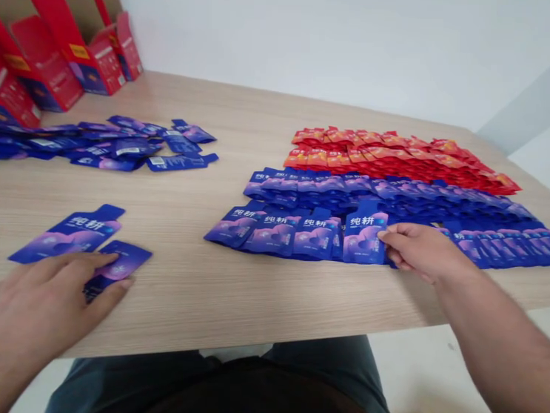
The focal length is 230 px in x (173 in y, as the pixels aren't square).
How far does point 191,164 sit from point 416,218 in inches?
19.51

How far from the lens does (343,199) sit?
44.7 cm

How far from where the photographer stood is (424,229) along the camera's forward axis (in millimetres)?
295

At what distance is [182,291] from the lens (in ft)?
0.99

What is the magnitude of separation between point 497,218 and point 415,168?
24.2cm

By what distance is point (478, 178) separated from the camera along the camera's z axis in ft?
1.86

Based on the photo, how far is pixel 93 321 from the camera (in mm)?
250

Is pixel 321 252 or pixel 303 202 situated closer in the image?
pixel 321 252

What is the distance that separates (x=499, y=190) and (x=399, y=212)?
1.303 ft

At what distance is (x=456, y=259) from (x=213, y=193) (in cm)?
40.4

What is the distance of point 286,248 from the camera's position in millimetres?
345

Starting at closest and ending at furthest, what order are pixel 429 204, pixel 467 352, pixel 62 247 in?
pixel 467 352 → pixel 62 247 → pixel 429 204

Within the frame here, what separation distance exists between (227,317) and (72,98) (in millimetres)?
760

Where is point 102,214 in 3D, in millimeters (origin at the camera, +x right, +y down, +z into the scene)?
(-263, 20, 384)

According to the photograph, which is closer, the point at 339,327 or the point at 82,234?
the point at 339,327

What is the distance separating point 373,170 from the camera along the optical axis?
1.789 ft

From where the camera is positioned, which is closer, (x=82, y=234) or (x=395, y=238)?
(x=395, y=238)

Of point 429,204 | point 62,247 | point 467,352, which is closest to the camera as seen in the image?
point 467,352

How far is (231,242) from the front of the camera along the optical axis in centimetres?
35.7

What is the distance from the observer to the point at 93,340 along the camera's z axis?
246 mm

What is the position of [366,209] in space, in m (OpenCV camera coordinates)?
(0.153, 0.007, 0.372)

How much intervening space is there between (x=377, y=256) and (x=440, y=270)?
0.281ft

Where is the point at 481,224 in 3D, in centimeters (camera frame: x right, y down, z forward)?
(46.3, 5.2, 47.1)
